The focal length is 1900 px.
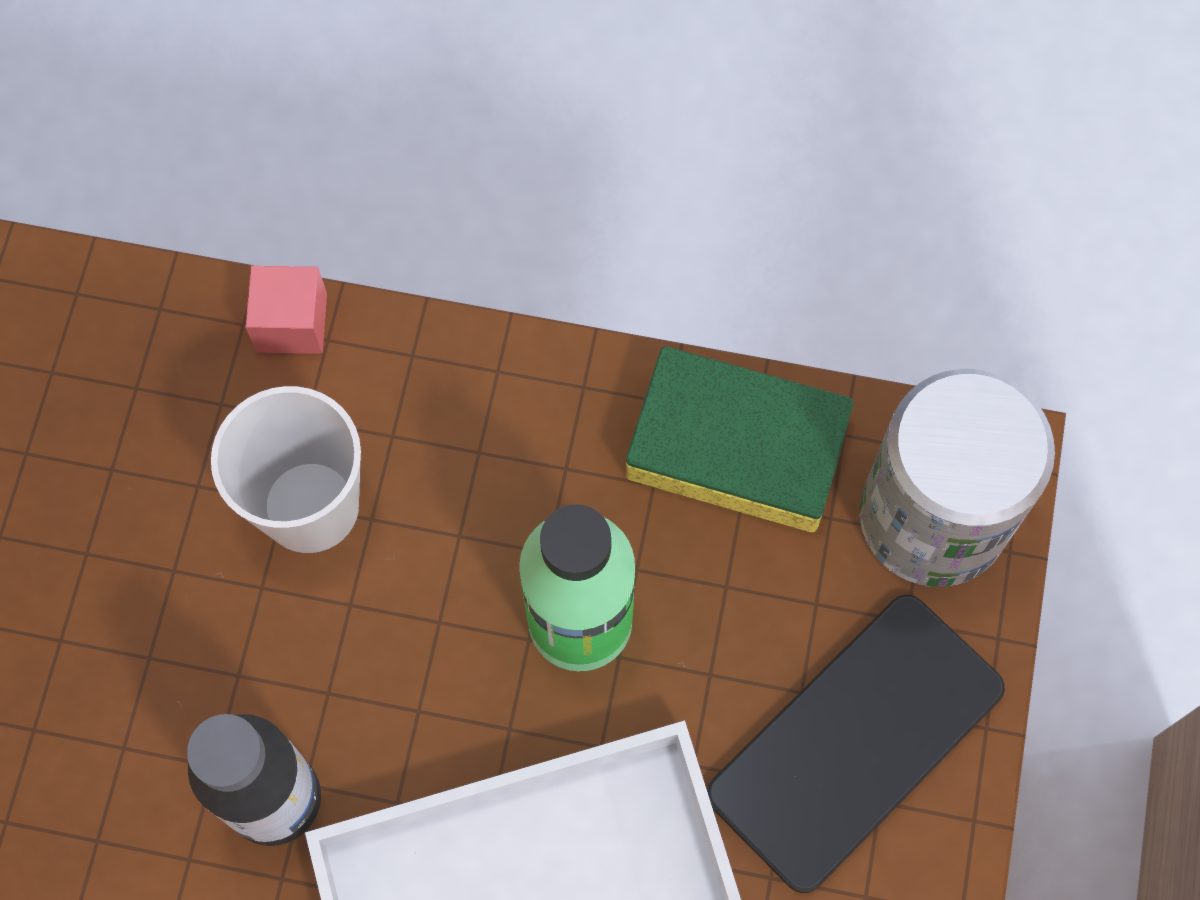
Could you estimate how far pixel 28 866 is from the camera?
0.890 metres

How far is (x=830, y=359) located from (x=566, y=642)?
0.898m

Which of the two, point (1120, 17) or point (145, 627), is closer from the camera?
point (145, 627)

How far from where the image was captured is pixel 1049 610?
164.1cm

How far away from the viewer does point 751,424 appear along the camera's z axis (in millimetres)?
931

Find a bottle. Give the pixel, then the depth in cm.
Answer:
(578, 588), 81.2 cm

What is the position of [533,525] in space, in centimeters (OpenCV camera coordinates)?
(-3.3, 3.8, 94.4)

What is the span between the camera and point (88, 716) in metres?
0.914

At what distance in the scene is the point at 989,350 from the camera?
5.648ft

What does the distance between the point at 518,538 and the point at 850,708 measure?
0.182 metres

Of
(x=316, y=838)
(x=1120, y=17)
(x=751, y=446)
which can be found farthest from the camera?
(x=1120, y=17)

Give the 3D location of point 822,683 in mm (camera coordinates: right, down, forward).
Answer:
(106, 112, 909)

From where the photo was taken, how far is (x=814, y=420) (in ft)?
3.056

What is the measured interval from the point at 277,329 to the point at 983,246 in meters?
0.968

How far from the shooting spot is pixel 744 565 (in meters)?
0.937

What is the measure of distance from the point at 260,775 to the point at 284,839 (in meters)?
0.096

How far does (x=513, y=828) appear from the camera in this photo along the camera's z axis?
0.892 meters

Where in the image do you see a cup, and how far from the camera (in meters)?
(290, 467), 0.949 meters

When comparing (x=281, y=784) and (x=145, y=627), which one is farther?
(x=145, y=627)
